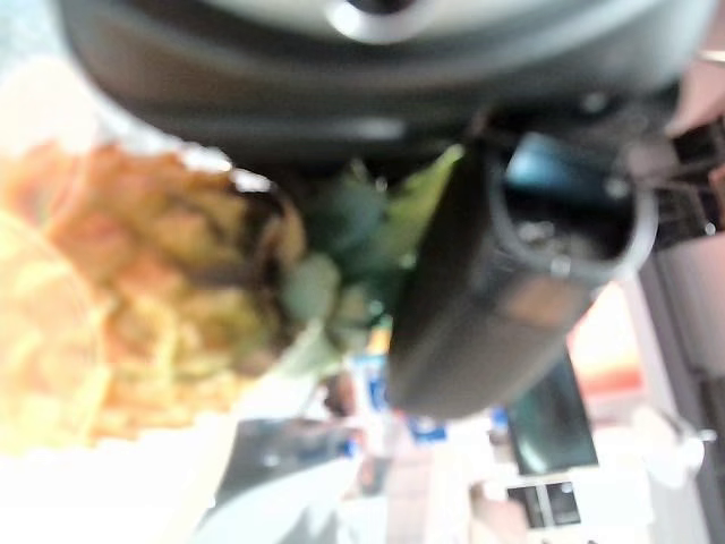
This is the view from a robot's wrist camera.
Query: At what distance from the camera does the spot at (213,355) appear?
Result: 8.6 cm
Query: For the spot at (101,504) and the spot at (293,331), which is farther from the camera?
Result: the spot at (101,504)
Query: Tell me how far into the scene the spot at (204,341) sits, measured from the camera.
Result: 8.4 cm
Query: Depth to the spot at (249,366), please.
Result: 9.0 cm
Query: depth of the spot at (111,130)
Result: 26.2 cm
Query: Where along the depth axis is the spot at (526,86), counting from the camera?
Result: 4.8 cm
